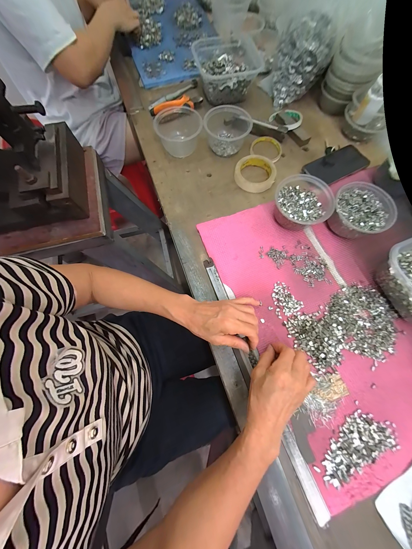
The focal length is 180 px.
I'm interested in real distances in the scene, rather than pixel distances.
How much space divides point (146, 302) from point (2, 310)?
173mm

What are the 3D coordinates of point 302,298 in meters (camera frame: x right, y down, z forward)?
(0.191, 0.047, 0.364)

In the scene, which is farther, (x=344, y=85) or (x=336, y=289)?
(x=344, y=85)

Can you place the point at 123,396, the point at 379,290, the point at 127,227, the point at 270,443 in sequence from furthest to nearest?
1. the point at 127,227
2. the point at 379,290
3. the point at 123,396
4. the point at 270,443

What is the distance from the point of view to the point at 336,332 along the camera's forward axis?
334mm

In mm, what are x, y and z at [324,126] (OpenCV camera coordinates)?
(339, -424, 527)

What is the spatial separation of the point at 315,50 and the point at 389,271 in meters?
0.561

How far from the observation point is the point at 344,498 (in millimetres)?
273

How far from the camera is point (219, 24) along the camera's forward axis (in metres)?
0.677

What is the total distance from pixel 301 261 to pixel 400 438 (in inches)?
12.73

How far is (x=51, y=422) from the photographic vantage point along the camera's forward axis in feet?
0.597

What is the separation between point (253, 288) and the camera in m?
0.371

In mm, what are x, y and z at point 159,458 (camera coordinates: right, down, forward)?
(-104, 409, 408)

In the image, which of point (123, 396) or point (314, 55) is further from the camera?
point (314, 55)

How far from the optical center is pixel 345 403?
31.0cm

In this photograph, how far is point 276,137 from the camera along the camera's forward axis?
1.626 feet

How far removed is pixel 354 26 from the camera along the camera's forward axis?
39.8 cm

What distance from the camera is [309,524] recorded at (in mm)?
273

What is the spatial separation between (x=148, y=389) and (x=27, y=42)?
871 millimetres

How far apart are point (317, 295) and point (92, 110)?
92.6 cm

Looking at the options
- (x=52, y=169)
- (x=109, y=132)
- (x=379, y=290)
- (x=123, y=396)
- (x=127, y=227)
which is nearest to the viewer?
(x=123, y=396)

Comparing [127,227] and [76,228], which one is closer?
[76,228]

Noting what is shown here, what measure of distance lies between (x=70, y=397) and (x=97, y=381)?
0.147 feet
